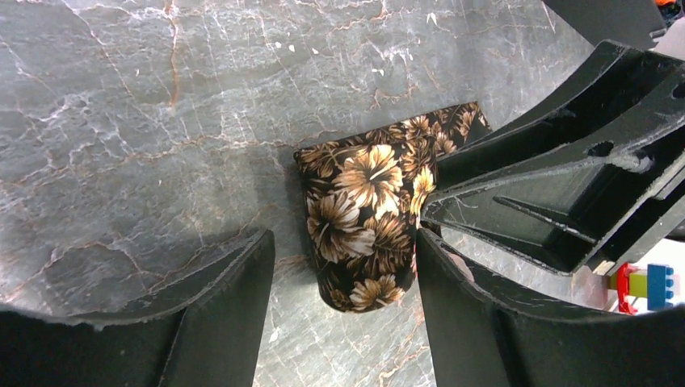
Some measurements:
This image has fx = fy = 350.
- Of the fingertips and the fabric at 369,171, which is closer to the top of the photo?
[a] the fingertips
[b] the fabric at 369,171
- b
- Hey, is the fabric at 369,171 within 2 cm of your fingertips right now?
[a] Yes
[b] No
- b
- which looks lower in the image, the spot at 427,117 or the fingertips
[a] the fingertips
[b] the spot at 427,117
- a
